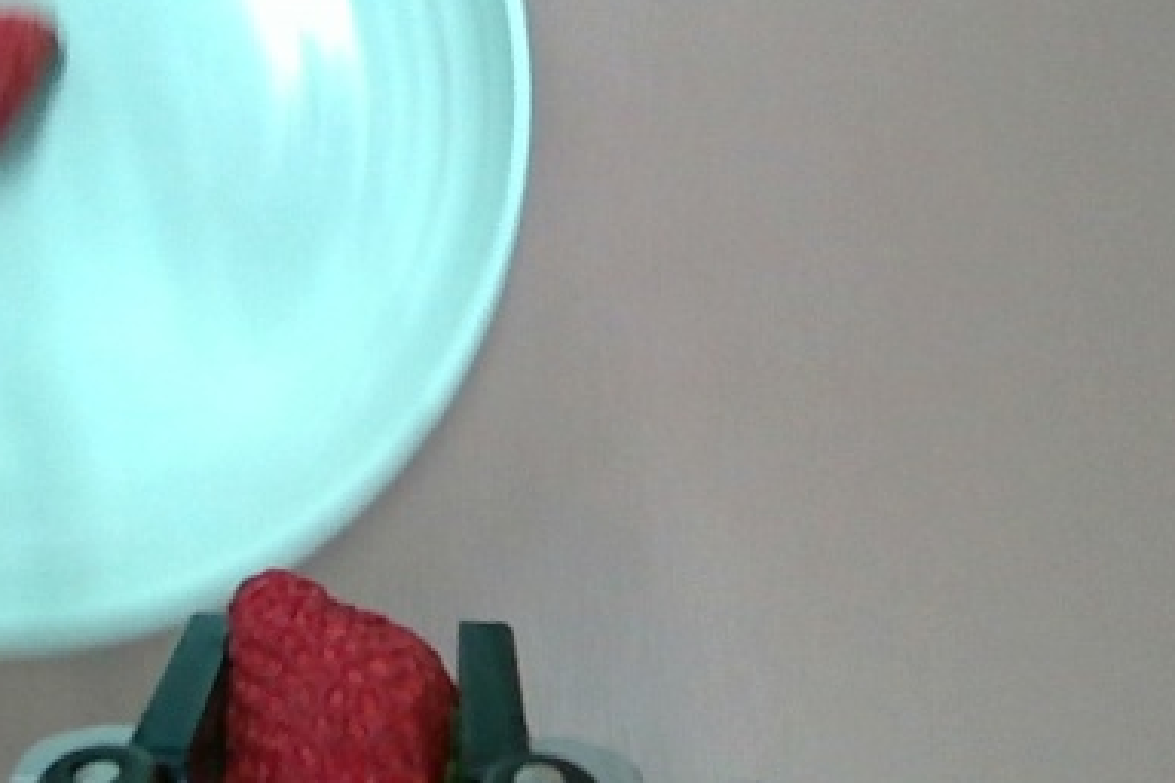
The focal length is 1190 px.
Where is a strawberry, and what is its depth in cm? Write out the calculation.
Location: (335, 723)
Endpoints: (224, 724), (454, 731)
Span in pixels = sqrt((454 - 224)^2 + (731 - 724)^2) = 230 px
Real span ≈ 2.6 cm
Distance = focal length * real span / span in pixels = 1190 * 2.6 / 230 = 13.5 cm
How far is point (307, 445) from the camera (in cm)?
23.1
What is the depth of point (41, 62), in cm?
22.5
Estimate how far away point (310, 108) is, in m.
0.235
